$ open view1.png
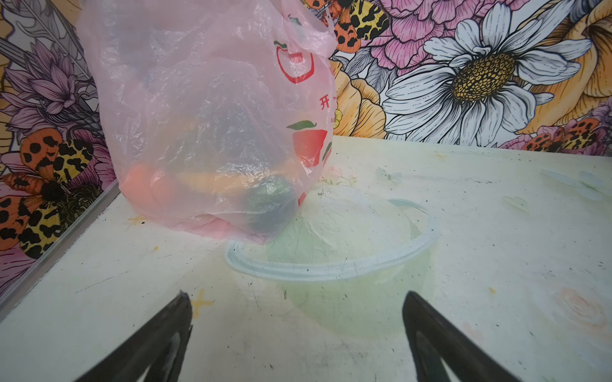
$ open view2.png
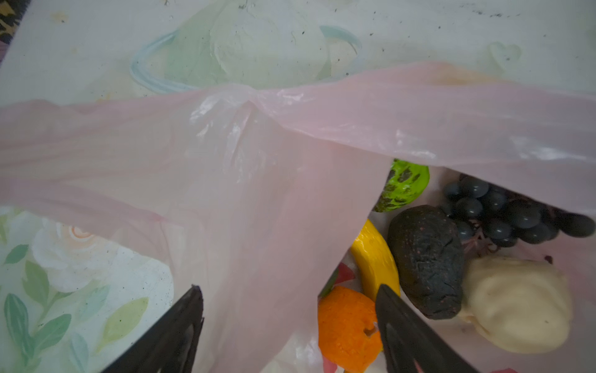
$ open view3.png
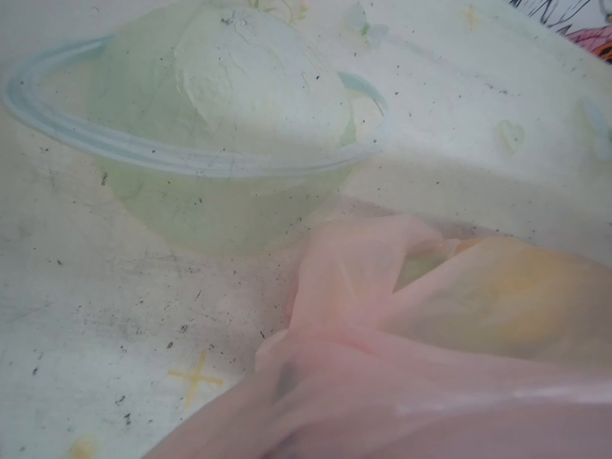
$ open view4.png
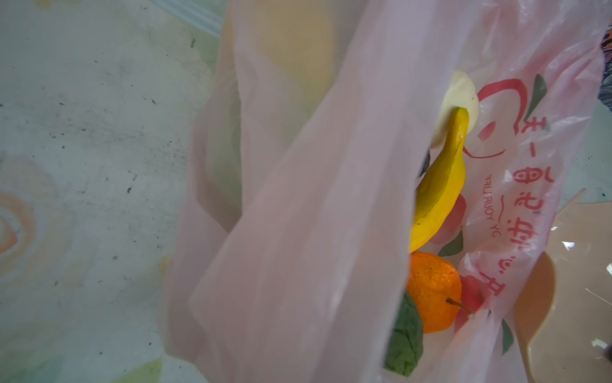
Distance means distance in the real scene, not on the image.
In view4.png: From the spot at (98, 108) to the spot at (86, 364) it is 131mm.
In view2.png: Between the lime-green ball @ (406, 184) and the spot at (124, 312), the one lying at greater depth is the spot at (124, 312).
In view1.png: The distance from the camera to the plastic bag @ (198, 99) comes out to 239mm.
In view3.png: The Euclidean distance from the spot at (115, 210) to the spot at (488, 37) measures 415mm.
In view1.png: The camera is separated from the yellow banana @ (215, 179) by 229mm.
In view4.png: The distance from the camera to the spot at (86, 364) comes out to 108mm.
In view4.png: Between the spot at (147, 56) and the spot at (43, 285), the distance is 138mm.
